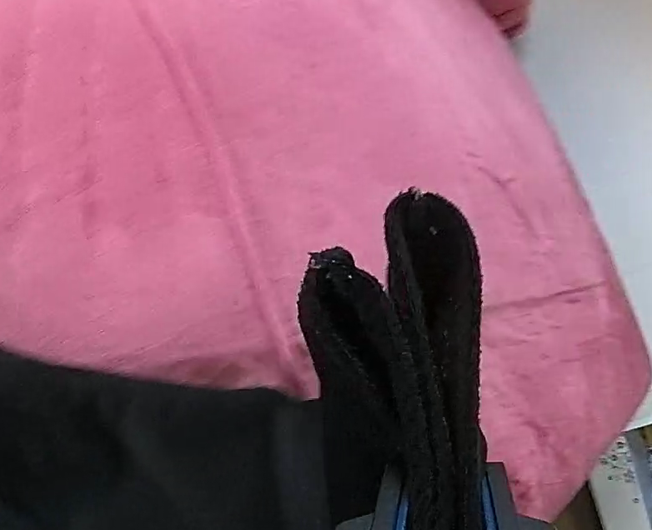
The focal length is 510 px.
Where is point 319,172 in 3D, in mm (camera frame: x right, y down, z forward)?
(-7, -78, 428)

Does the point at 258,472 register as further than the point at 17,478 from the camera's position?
Yes

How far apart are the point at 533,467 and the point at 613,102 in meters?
1.547

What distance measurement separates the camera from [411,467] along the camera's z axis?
0.098m

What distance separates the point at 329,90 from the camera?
494 millimetres

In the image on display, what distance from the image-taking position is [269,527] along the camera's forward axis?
9.93 inches

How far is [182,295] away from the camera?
0.289 meters

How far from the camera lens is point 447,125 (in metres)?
0.679

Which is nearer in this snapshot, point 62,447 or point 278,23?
point 62,447

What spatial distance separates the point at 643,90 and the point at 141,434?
1.852 m

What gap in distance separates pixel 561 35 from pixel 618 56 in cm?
24.1

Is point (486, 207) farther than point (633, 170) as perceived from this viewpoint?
No

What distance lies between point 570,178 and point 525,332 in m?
0.725

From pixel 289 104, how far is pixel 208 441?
29.4 centimetres

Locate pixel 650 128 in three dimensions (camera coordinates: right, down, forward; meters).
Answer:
(1.079, -0.515, 1.461)

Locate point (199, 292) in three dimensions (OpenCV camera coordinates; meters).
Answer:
(-0.076, 0.014, 0.299)

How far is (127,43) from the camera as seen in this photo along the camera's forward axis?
0.330 meters

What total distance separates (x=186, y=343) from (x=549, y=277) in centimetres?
63.5

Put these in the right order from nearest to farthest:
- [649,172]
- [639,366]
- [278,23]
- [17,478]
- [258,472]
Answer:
1. [17,478]
2. [258,472]
3. [278,23]
4. [639,366]
5. [649,172]

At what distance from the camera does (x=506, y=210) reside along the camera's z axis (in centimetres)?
71.8

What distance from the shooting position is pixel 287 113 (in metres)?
0.428

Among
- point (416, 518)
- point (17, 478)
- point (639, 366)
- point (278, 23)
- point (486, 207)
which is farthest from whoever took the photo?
point (639, 366)

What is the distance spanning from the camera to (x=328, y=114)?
475mm
